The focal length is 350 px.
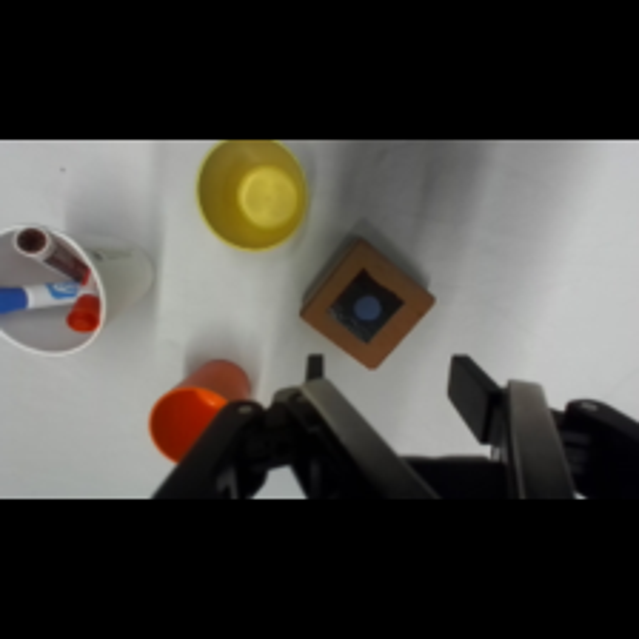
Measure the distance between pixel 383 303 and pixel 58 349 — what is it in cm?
26.3

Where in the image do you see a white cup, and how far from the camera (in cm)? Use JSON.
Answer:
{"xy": [47, 335], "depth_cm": 27.1}

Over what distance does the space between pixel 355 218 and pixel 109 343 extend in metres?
0.287

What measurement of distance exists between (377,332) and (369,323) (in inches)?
0.47

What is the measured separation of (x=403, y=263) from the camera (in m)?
0.342

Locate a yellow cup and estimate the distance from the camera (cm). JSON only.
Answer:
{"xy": [252, 192], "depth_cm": 32.2}

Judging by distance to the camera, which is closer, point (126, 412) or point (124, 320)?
point (124, 320)

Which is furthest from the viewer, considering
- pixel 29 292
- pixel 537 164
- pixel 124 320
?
pixel 124 320

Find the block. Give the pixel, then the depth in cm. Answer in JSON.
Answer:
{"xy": [369, 303], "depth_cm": 31.3}

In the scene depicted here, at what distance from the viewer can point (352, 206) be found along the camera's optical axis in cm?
32.7

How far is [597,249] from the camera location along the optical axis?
0.337 metres

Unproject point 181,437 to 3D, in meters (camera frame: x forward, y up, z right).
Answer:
(0.335, -0.111, -0.135)

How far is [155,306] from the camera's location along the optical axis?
35.5 cm

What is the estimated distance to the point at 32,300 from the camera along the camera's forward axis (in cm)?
25.7

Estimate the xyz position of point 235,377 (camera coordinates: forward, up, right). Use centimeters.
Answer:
(34.6, -5.4, -8.6)

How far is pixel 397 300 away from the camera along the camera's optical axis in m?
0.311

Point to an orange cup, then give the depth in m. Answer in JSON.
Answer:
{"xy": [192, 417], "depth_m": 0.361}

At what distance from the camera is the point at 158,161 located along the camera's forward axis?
0.317m

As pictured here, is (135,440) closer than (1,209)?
No

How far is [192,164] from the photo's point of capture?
1.042ft

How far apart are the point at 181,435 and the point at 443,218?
12.98 inches
